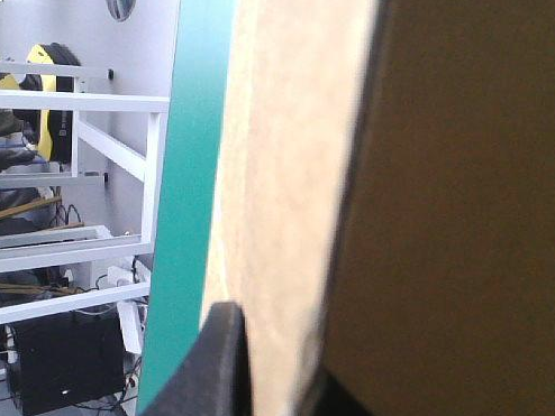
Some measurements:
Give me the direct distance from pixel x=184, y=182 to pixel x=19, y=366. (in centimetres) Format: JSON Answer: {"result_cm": 265.8}
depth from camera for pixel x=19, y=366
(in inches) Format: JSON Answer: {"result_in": 109.1}
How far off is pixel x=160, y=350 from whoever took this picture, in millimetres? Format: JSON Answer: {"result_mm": 642}
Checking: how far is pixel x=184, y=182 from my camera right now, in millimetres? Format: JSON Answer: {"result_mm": 551}
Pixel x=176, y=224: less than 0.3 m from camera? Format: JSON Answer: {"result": false}
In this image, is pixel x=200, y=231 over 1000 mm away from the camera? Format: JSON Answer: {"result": false}
